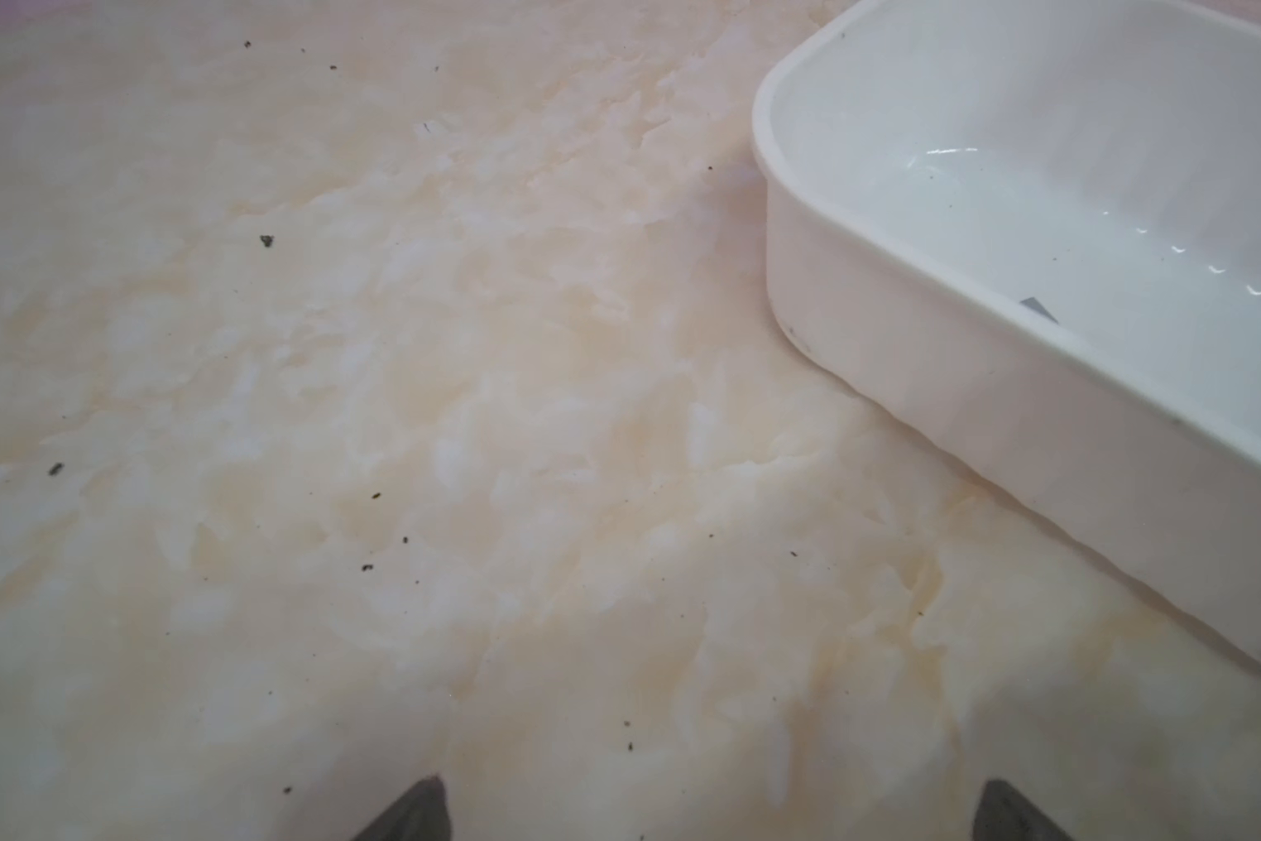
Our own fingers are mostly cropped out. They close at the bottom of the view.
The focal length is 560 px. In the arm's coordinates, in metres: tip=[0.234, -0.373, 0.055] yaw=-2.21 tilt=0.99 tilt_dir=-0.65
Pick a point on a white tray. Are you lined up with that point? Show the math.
White tray: pixel (1249, 212)
Going straight down, the gripper lands at: (697, 822)
Offset right in the picture ≈ 0.199 m
Offset up in the picture ≈ 0.179 m
Picture right, in the arm's axes = (cos(yaw), sin(yaw)) = (cos(-2.21), sin(-2.21)) = (-0.597, -0.803)
Picture up, in the arm's axes = (-sin(yaw), cos(yaw)) = (0.803, -0.597)
Move = offset right · picture right + offset up · picture up = 0.199 · (-0.597, -0.803) + 0.179 · (0.803, -0.597) = (0.025, -0.267) m
Target = tip + move = (0.234, -0.373) + (0.025, -0.267) = (0.259, -0.640) m
Length of the move = √(0.025² + (-0.267)²) = 0.268 m
Lined up (within 0.02 m)? 0.268 ≥ 0.02, so no
